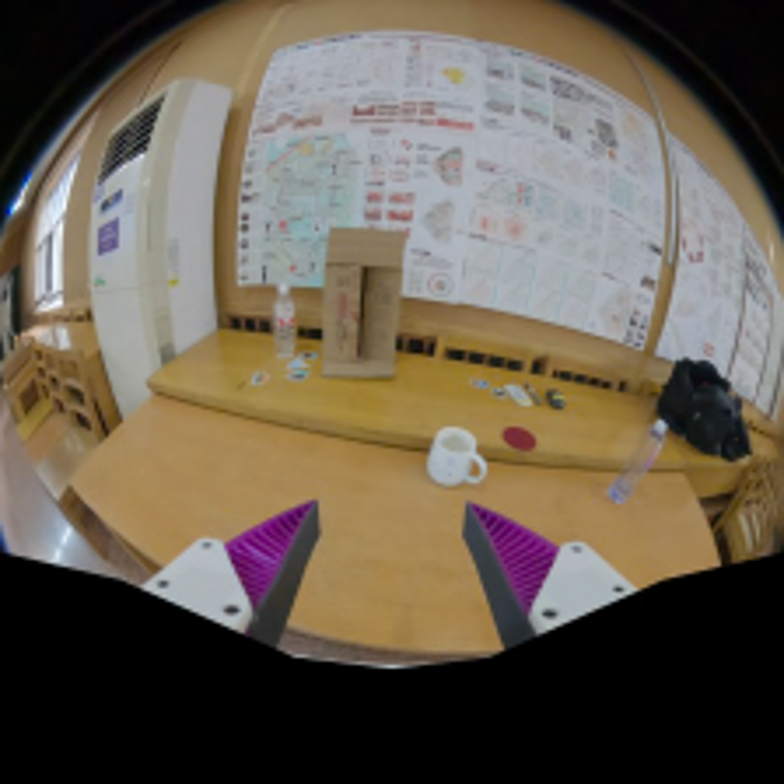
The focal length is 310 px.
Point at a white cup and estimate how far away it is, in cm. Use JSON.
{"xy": [453, 456], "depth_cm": 55.5}
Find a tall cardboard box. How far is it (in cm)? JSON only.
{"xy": [362, 274], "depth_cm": 84.0}
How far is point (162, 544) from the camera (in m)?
0.37
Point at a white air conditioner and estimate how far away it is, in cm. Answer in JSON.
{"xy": [166, 299], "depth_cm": 74.8}
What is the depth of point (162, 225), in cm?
61.0
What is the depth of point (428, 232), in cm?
88.8
